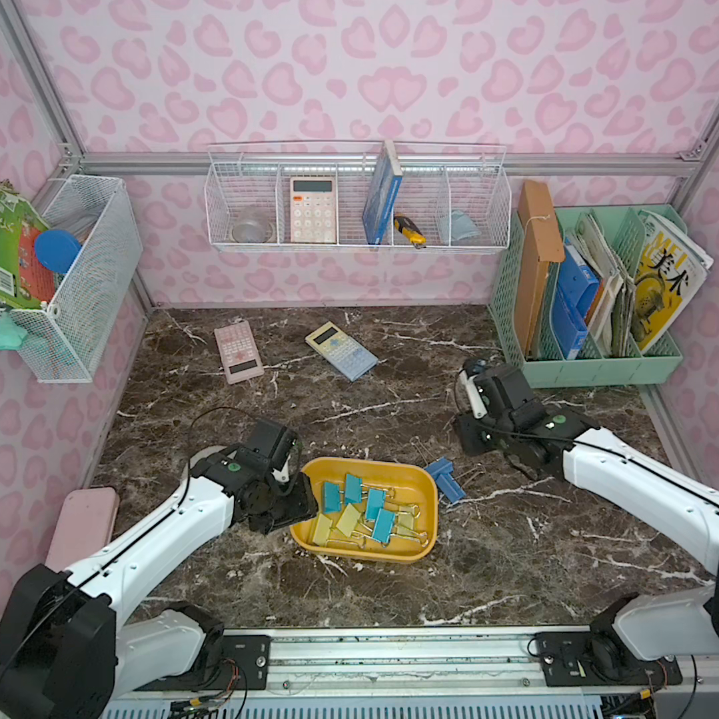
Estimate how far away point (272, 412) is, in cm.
103.7
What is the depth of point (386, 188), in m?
0.87
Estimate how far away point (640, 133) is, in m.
0.95
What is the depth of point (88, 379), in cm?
81.4
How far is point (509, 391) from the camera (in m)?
0.65
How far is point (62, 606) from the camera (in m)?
0.45
